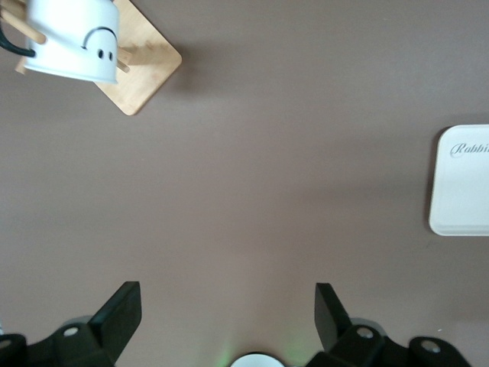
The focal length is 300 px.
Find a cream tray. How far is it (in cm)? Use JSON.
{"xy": [462, 180], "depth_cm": 57.3}
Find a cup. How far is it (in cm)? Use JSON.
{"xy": [72, 42], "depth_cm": 31.6}
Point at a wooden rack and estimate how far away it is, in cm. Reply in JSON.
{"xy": [141, 73], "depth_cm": 57.1}
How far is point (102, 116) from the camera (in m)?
0.607
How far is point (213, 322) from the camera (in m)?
0.699
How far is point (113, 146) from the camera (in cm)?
62.0
